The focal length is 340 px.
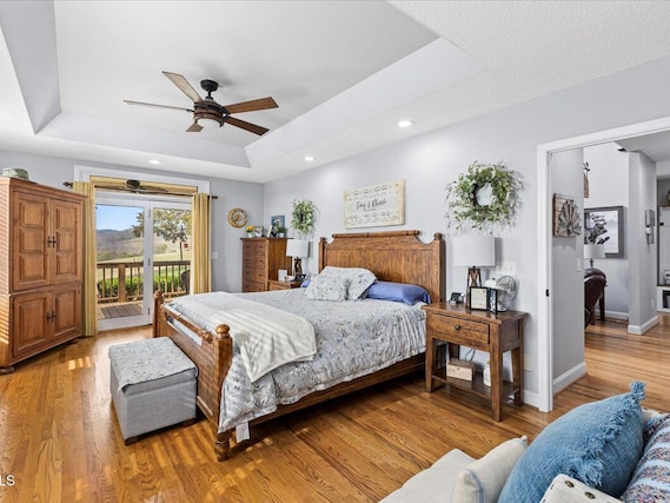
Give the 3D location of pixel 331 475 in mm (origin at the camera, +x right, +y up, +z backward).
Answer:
(-21, -1296, -1981)

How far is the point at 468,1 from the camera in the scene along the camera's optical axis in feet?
5.77

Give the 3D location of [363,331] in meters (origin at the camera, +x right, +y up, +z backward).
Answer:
(0.23, -0.65, -2.79)

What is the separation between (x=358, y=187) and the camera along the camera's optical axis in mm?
4499

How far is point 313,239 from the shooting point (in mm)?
5299

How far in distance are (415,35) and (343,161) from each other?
228 centimetres

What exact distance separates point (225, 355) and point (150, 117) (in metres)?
3.24

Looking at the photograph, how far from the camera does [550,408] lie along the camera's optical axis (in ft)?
9.09

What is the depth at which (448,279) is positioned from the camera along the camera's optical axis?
3.51 m

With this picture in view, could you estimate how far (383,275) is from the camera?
407 cm

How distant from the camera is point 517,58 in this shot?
7.38ft

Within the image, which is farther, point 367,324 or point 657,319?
point 657,319

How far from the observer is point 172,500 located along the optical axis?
5.77 feet

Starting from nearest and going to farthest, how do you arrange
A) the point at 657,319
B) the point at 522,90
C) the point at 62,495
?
the point at 62,495 < the point at 522,90 < the point at 657,319

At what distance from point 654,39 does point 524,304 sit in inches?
76.1

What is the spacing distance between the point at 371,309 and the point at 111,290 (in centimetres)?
437

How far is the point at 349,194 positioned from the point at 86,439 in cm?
360

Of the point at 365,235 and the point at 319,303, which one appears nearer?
the point at 319,303

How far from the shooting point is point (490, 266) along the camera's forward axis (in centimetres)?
313

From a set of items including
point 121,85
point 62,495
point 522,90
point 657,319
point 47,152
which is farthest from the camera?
point 657,319

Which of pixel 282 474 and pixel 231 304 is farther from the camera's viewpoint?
pixel 231 304

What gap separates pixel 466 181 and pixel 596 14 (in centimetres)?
145

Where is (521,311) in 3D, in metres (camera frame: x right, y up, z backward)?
(1.58, -0.51, -2.93)
